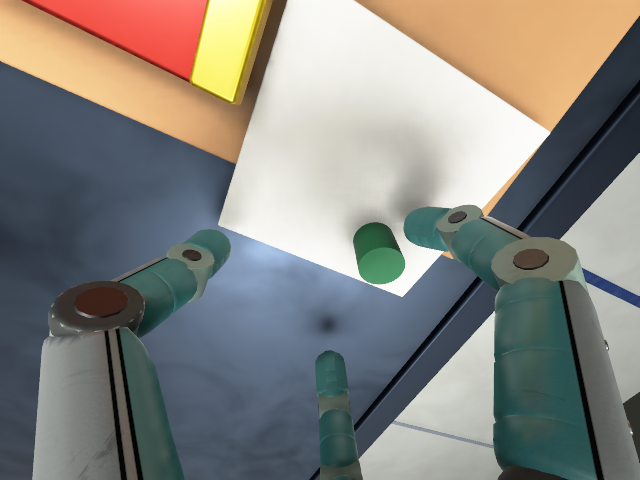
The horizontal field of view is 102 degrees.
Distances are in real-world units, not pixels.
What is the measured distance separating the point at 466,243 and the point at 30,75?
185 mm

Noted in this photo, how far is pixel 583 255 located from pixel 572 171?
1.467 metres

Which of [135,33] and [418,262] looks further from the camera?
[418,262]

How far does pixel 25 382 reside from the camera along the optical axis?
182 millimetres

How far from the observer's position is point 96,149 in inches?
4.75

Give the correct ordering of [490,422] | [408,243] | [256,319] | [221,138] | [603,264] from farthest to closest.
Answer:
[490,422], [603,264], [256,319], [408,243], [221,138]

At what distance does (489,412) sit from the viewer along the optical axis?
162.0cm

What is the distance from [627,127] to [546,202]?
1.77 inches

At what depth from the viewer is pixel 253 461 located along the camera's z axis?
239mm

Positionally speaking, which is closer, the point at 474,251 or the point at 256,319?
the point at 474,251

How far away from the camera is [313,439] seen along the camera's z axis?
229 millimetres

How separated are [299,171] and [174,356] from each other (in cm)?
15.6

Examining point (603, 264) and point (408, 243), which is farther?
point (603, 264)

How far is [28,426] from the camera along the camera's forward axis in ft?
0.662

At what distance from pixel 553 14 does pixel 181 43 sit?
0.476 ft

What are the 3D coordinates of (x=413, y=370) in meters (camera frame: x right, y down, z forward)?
(0.069, 0.096, 0.190)

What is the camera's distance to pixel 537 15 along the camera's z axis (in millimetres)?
104

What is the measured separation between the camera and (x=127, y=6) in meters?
0.085

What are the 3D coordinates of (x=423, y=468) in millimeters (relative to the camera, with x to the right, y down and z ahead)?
(753, 1663, 1871)

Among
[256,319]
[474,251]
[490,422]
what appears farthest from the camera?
[490,422]

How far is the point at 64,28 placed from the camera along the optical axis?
0.098 meters

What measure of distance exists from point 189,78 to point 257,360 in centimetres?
17.1

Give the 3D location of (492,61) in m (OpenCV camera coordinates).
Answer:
(0.073, -0.076, 0.110)
